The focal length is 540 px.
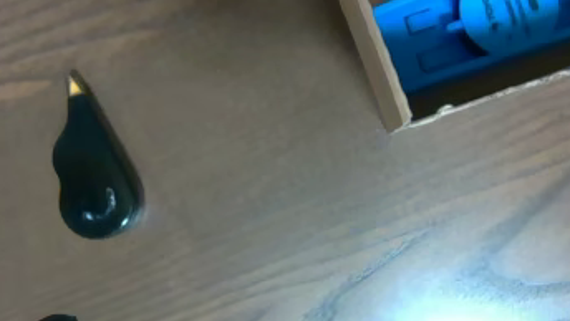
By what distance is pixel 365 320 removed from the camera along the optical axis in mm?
321

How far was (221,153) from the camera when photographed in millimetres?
331

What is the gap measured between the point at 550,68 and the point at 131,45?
252 millimetres

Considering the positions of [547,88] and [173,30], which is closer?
[547,88]

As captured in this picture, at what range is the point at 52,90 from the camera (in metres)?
0.34

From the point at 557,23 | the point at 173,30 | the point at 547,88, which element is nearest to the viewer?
the point at 557,23

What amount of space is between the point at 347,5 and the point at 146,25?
0.424ft

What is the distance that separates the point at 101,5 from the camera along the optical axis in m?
0.34

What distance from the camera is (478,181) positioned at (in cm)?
31.2

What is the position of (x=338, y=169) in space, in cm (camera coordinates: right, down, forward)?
(3.3, 0.5, 32.2)

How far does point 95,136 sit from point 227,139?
77mm

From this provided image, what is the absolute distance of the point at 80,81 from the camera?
1.121ft

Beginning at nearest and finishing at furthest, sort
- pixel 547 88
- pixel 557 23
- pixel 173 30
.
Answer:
pixel 557 23 → pixel 547 88 → pixel 173 30

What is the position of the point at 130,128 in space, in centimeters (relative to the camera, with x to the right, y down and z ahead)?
(-9.4, -2.0, 33.8)

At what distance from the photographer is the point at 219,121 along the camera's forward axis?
0.33m

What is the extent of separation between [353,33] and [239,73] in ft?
0.24

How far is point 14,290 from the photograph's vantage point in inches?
13.67

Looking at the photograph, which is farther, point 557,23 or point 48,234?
point 48,234

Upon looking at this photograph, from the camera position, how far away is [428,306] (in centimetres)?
31.6

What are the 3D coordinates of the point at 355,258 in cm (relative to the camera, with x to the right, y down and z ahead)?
(4.3, 5.9, 32.1)

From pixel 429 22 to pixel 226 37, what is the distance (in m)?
0.12

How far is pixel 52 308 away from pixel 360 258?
0.19 meters
